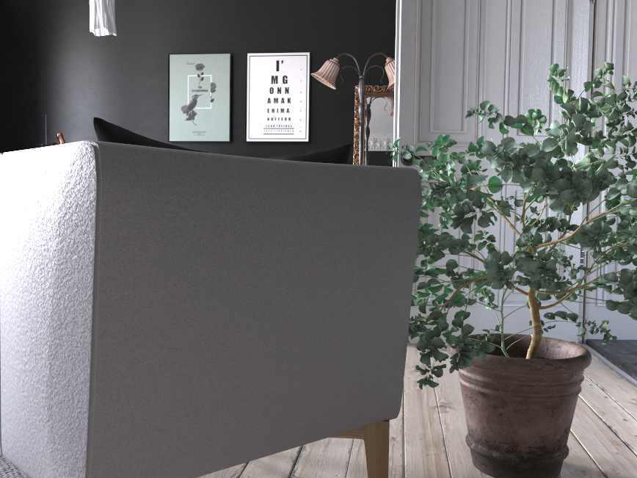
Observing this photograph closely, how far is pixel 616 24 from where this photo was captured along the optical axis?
11.7ft

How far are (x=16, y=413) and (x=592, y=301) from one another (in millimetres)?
3241

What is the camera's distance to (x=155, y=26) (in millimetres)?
8014

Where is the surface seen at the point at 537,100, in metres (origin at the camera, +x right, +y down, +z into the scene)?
(1.18, -0.75, 3.52)

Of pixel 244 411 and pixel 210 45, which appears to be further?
pixel 210 45

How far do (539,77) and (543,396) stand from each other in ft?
7.67

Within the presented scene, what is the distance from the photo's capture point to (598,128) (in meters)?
3.57

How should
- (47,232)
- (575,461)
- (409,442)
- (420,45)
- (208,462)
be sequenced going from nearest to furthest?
(47,232), (208,462), (575,461), (409,442), (420,45)

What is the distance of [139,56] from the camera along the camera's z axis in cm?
806

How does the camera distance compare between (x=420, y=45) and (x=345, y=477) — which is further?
(x=420, y=45)

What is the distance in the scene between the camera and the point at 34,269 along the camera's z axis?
3.30ft

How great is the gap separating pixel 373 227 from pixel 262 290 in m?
0.29

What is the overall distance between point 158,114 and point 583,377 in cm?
713

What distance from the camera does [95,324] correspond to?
0.93 metres

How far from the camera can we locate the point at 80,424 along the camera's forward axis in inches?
37.4

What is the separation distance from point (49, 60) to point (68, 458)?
8259mm

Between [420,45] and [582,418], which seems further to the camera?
[420,45]

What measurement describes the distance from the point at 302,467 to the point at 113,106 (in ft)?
23.6

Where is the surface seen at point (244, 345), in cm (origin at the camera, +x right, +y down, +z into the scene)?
(-12, 18, 107)

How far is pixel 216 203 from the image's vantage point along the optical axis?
101 centimetres

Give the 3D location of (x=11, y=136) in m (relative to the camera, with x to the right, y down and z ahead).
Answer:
(-3.93, -1.30, 8.32)

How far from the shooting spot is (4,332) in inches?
44.9

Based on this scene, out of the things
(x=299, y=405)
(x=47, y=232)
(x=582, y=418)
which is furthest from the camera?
(x=582, y=418)
